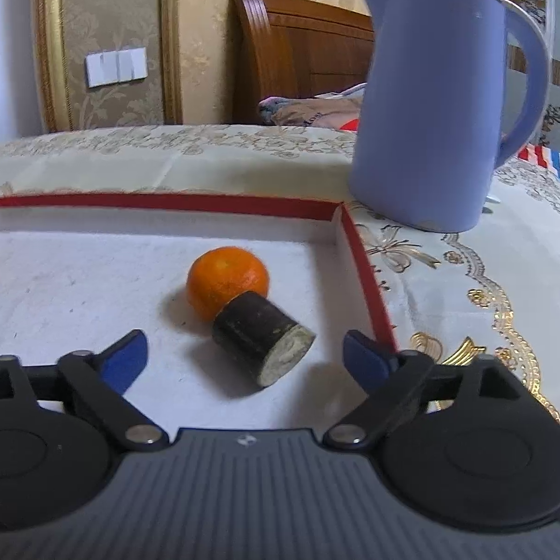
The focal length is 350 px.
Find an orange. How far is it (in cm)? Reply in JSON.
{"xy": [223, 273], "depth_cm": 17.3}
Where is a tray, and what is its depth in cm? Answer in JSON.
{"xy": [86, 269], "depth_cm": 22.3}
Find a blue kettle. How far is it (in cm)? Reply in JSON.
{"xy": [430, 149], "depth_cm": 25.0}
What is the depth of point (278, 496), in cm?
4.2
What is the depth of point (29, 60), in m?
0.69
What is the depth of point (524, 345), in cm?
16.1
